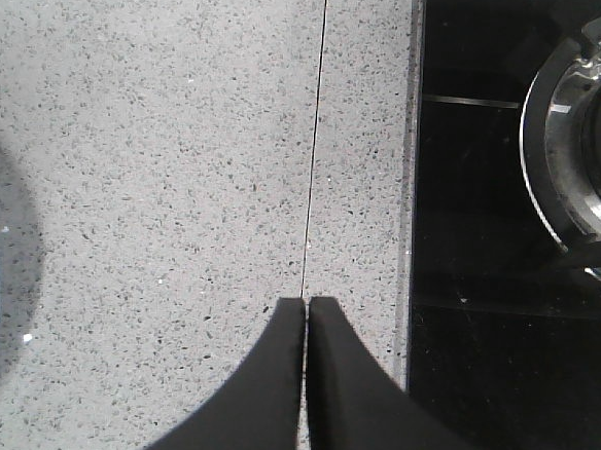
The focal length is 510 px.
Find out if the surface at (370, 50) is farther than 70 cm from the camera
no
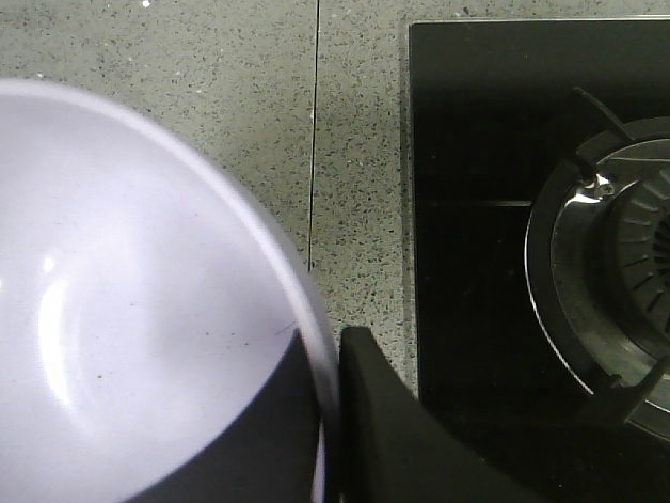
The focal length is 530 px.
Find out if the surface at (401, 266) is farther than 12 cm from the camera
yes
